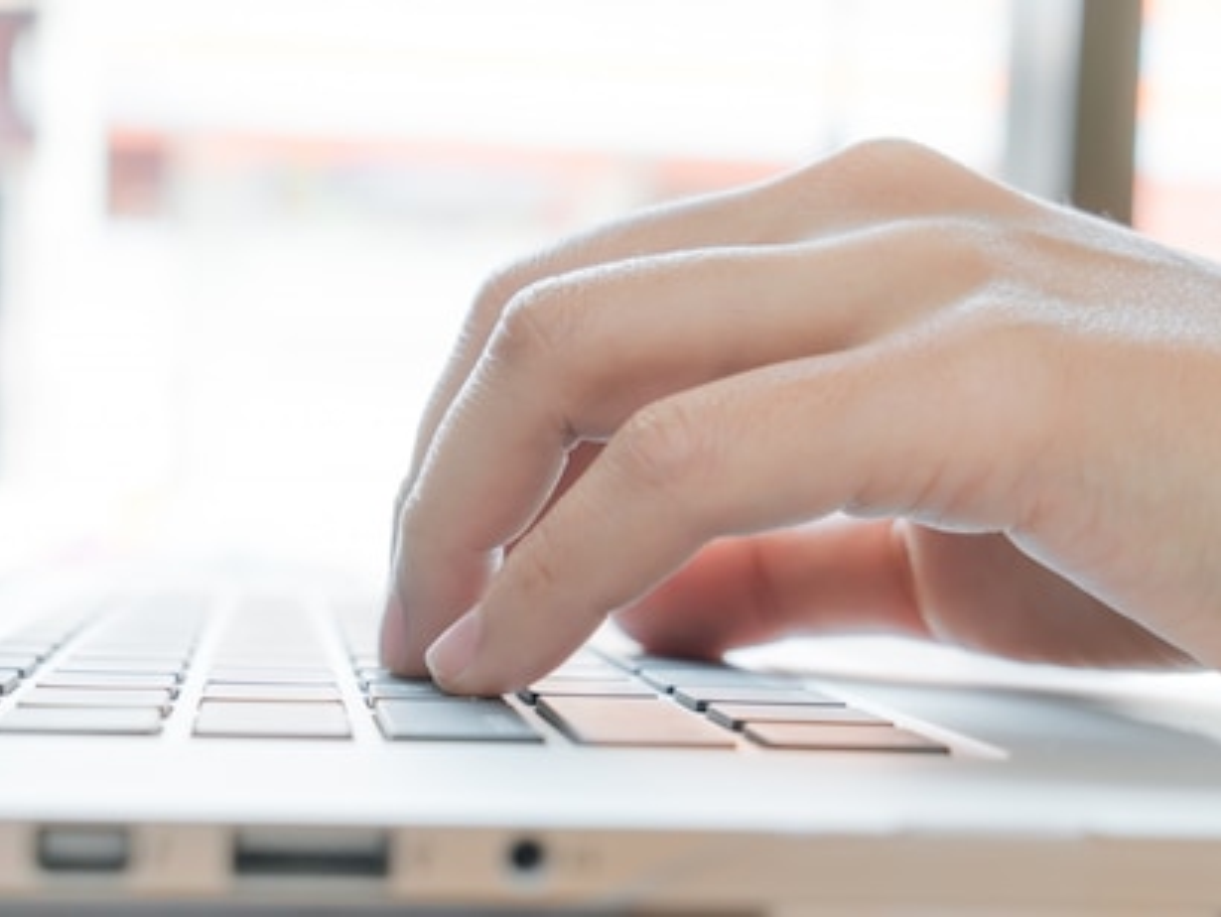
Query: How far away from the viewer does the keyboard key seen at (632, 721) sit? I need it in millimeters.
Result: 212 millimeters.
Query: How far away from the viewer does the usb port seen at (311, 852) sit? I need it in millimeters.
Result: 166 millimeters.
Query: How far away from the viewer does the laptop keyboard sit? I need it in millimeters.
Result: 234 millimeters.
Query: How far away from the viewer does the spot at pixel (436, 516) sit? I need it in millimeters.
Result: 251 millimeters.
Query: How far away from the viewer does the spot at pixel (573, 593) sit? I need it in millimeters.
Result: 227 millimeters.
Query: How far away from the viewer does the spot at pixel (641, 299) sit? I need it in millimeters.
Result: 233 millimeters.
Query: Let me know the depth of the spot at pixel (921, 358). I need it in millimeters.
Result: 220 millimeters.
